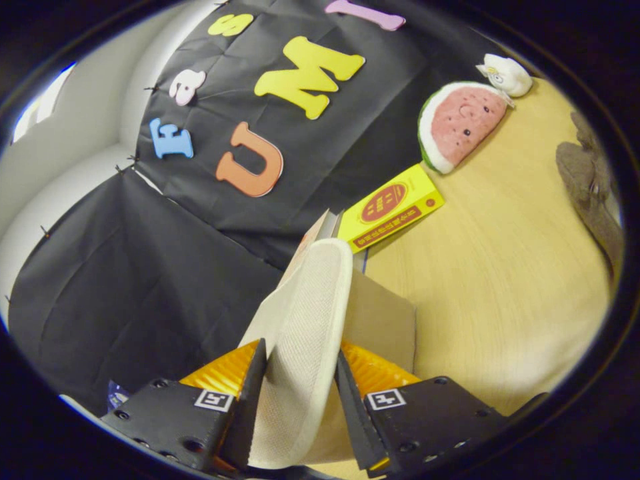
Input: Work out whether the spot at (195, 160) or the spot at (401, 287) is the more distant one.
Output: the spot at (195, 160)
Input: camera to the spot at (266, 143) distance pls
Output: about 758 millimetres
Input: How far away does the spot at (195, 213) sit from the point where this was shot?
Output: about 1055 millimetres
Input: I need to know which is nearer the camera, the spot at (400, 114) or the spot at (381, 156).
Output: the spot at (400, 114)
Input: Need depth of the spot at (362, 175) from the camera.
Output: about 750 millimetres
